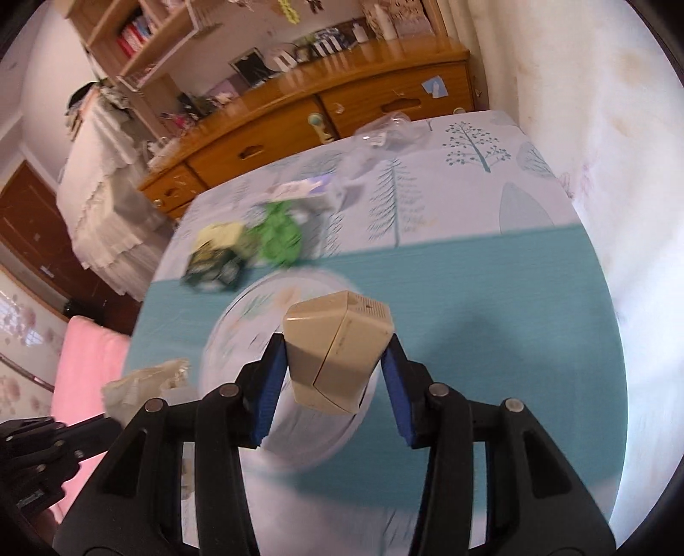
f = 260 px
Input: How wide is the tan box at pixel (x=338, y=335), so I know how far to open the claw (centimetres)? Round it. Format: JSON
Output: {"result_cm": 4}
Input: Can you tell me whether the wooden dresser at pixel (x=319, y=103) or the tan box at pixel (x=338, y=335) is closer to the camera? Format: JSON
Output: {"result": "tan box"}
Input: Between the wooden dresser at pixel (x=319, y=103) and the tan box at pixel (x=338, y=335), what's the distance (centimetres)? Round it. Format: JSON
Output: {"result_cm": 58}
